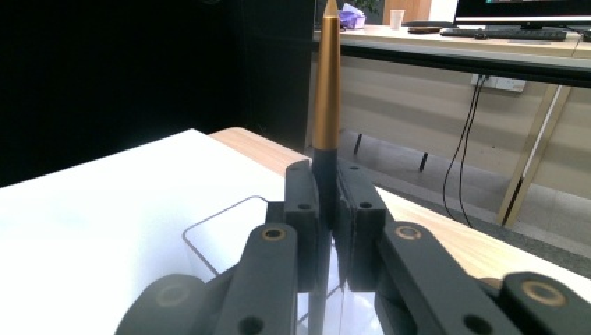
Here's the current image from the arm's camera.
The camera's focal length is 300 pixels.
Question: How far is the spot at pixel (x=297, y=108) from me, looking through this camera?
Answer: About 1388 mm.

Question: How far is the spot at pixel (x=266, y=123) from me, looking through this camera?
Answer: About 1594 mm.

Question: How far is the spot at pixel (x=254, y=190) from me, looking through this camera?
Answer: About 403 mm.

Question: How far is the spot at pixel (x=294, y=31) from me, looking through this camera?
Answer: About 1244 mm.

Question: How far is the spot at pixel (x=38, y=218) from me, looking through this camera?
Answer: About 356 mm.

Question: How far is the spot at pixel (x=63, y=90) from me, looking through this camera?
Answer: About 1065 mm.

